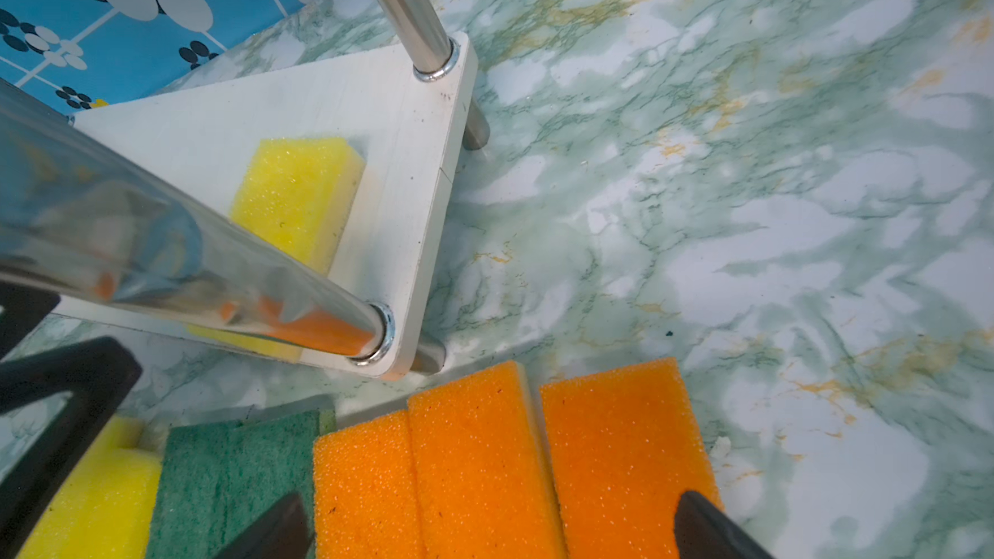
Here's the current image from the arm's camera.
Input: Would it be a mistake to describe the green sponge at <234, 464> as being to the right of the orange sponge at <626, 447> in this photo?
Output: yes
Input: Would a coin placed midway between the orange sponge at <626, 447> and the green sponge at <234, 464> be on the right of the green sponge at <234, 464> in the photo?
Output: yes
